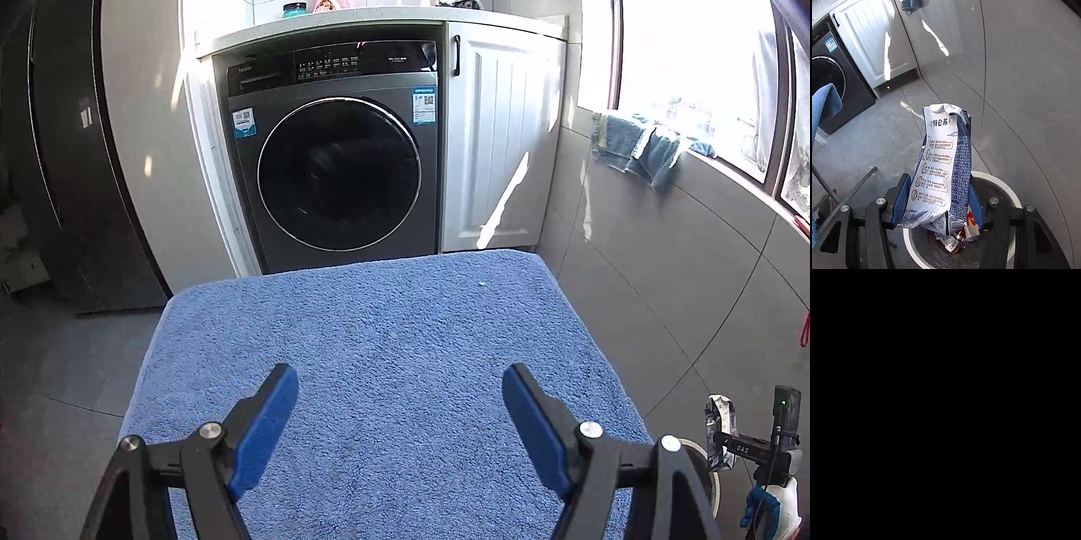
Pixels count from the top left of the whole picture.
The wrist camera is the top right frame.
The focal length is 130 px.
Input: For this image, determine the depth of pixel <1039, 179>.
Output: Roughly 8.1 inches from the viewpoint.
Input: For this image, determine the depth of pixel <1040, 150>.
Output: Roughly 7.3 inches from the viewpoint.
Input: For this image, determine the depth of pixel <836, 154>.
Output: Roughly 26.8 inches from the viewpoint.
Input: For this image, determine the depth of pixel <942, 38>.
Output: Roughly 12.2 inches from the viewpoint.
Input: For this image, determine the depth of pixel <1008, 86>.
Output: Roughly 7.9 inches from the viewpoint.
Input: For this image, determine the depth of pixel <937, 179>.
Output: Roughly 3.7 inches from the viewpoint.
